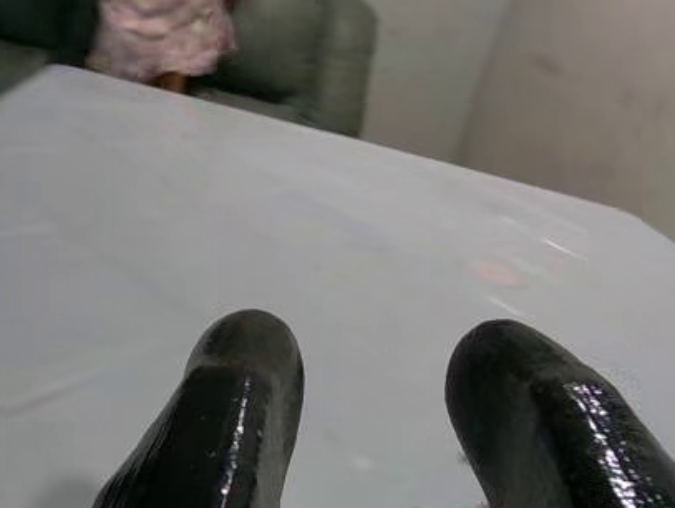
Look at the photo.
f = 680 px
If I'm looking through this camera, how far away is the surface at (179, 274)? Use m. Answer in JSON.
Answer:
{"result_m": 0.35}
If I'm looking through this camera, how far away is the surface at (63, 341)? Use m. Answer in JSON.
Answer:
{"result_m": 0.26}
If I'm looking through this camera, how far away is the surface at (204, 37)? Use m. Answer in JSON.
Answer:
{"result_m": 1.14}
If I'm looking through this camera, how far away is the surface at (498, 440)? Use m. Answer in JSON.
Answer:
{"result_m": 0.08}
If I'm looking through this camera, how far away is the surface at (2, 351)? Use m. Answer in JSON.
Answer:
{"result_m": 0.24}
If I'm looking through this camera, how far away is the surface at (95, 399)? Use m. Answer in JSON.
Answer:
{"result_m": 0.23}
